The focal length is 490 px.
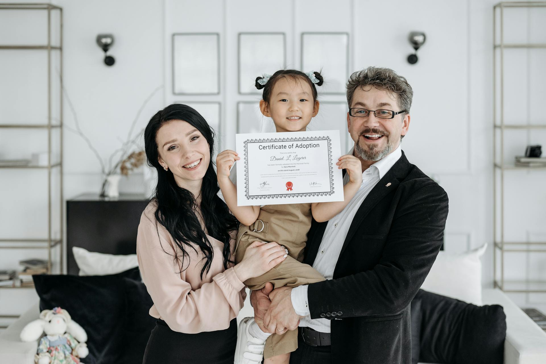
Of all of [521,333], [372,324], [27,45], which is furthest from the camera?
[27,45]

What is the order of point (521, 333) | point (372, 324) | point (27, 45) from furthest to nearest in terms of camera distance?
point (27, 45) > point (521, 333) > point (372, 324)

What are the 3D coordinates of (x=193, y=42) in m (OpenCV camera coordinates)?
(-0.66, -1.17, 4.11)

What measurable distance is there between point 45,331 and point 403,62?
327 centimetres

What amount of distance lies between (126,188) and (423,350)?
2654mm

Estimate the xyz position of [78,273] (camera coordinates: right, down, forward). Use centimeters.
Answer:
(-142, 67, 360)

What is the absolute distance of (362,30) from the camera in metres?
4.09

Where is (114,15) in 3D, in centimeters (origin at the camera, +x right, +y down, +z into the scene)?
(-133, -139, 410)

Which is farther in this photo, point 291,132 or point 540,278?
point 540,278

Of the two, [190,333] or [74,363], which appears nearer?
[190,333]

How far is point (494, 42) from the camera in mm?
4039

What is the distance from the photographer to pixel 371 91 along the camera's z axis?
1.82 meters

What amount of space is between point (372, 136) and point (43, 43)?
3360mm

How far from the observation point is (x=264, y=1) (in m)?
4.07

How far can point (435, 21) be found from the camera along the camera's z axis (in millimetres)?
4066

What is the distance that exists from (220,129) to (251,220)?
7.97 feet

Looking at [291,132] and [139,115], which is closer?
[291,132]

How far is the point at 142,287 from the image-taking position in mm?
2891

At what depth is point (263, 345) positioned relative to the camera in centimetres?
179

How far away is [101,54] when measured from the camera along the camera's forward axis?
4133 millimetres

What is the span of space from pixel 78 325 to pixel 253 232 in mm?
1516

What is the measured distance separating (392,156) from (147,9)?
3034mm

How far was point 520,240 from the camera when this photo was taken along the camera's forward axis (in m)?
4.19
